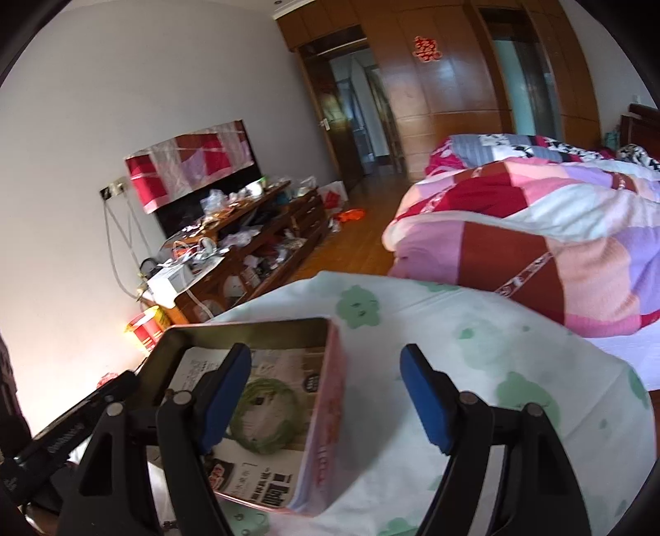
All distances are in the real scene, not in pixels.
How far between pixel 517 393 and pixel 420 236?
1.158ft

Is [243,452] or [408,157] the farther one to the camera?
[408,157]

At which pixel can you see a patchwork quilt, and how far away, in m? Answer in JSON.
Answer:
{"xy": [536, 231], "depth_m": 0.324}

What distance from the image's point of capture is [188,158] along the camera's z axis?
120.9 centimetres

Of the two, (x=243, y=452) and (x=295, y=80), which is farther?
(x=295, y=80)

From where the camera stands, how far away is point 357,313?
0.249 meters

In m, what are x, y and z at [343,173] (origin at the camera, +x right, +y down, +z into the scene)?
(0.268, -1.351, 2.945)

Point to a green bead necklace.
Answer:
[268, 417]

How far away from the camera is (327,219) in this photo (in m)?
2.055

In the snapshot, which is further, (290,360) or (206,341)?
(206,341)

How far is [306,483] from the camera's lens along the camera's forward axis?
9.6cm

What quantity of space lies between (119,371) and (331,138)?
3.072m

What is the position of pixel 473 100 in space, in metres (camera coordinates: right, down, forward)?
(1.534, -1.833, 1.704)

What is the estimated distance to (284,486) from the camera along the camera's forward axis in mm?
126

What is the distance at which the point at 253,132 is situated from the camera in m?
1.813

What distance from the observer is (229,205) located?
1297mm

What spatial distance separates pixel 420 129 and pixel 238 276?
2396 mm

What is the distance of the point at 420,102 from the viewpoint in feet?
6.612

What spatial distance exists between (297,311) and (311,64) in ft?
11.122
